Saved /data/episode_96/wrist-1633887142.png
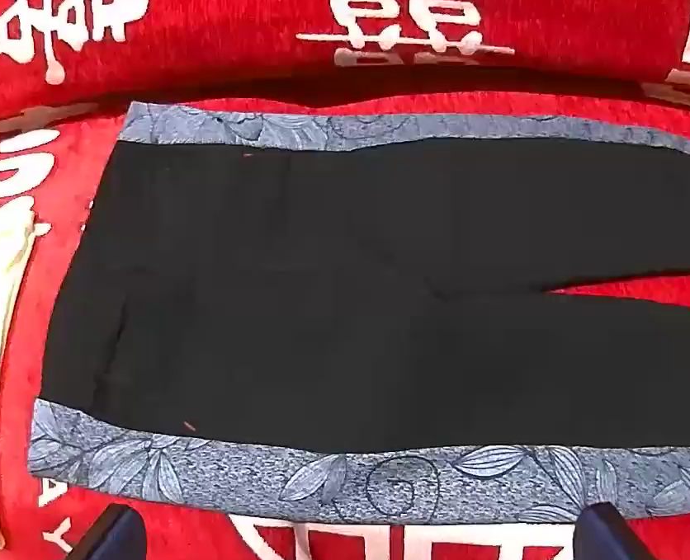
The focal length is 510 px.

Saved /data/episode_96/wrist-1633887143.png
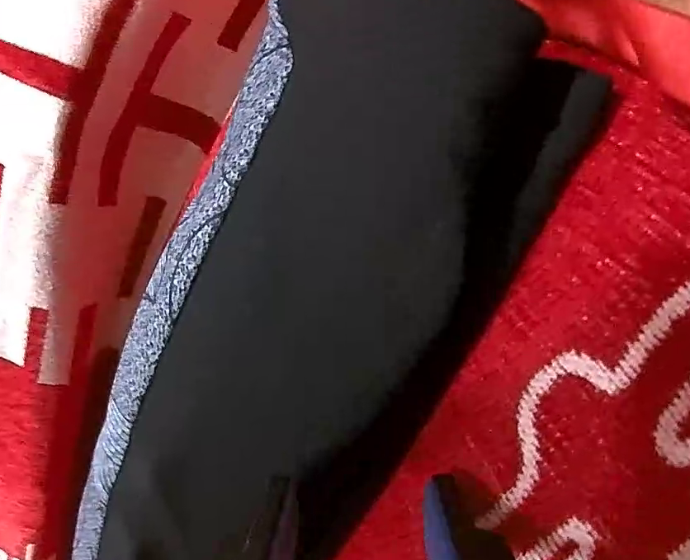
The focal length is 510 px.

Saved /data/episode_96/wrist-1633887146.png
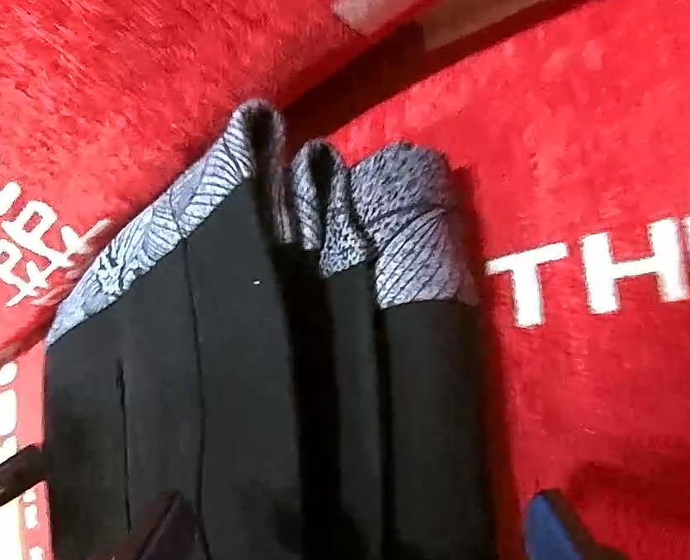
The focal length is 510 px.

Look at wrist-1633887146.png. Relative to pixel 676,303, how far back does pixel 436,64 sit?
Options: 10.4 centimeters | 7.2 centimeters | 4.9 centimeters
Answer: 7.2 centimeters
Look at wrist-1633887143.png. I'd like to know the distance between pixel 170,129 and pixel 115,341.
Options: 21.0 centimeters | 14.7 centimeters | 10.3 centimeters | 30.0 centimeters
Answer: 14.7 centimeters
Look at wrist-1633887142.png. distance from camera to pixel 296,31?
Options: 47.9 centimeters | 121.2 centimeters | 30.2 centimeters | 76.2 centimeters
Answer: 47.9 centimeters
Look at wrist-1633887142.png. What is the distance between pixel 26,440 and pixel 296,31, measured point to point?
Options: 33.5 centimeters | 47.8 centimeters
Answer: 47.8 centimeters
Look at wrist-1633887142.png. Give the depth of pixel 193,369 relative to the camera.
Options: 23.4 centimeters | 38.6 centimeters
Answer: 38.6 centimeters
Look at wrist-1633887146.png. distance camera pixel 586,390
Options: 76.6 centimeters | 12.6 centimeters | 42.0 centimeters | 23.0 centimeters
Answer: 12.6 centimeters
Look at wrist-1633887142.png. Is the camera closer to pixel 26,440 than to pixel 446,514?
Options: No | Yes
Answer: No
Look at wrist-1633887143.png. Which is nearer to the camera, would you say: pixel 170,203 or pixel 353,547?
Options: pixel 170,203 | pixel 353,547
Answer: pixel 353,547
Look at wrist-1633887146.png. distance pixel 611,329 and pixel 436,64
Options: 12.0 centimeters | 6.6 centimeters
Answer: 12.0 centimeters
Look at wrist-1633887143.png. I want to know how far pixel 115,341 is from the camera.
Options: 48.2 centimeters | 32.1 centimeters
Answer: 32.1 centimeters
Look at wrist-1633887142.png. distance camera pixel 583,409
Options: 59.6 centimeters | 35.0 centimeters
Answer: 35.0 centimeters
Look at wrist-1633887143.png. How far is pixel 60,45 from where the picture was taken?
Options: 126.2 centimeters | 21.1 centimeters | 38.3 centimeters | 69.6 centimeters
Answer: 21.1 centimeters
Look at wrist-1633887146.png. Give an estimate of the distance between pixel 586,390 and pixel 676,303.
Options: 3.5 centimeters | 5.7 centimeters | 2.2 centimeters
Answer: 3.5 centimeters
